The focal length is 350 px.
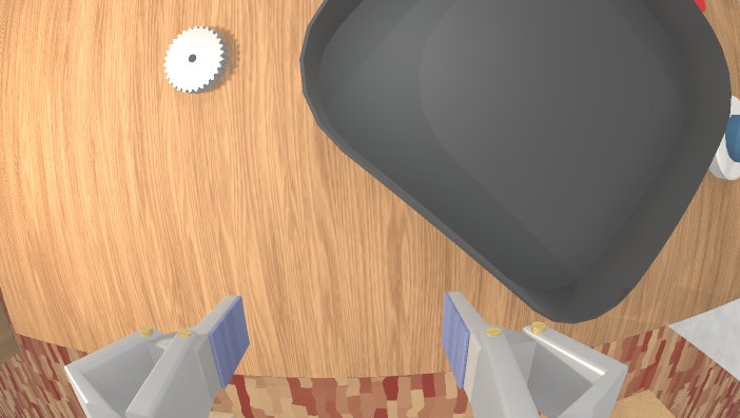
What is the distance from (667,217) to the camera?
207 millimetres

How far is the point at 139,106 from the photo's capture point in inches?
9.40

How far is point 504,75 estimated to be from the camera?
231mm

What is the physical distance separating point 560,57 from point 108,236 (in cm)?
41.6

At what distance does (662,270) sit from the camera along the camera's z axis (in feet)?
0.872

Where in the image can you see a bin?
(526, 111)

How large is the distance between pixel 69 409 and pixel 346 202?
7.059 ft

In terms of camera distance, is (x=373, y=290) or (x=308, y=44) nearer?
(x=308, y=44)

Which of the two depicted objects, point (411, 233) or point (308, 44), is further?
point (411, 233)

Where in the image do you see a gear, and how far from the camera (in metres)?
(193, 51), 0.221 metres

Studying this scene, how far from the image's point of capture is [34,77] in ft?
0.750

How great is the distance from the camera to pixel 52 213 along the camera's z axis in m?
0.256

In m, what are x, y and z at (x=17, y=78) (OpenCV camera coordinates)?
(-0.390, -0.148, 0.227)

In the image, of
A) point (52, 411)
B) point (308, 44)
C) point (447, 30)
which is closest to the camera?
point (308, 44)

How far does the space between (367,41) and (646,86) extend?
0.246 meters

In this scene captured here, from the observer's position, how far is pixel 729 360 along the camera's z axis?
0.638 m

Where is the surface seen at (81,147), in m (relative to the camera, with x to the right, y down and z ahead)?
(-0.267, -0.058, 0.244)

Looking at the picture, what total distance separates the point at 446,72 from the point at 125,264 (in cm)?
31.7

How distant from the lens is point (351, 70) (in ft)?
0.761
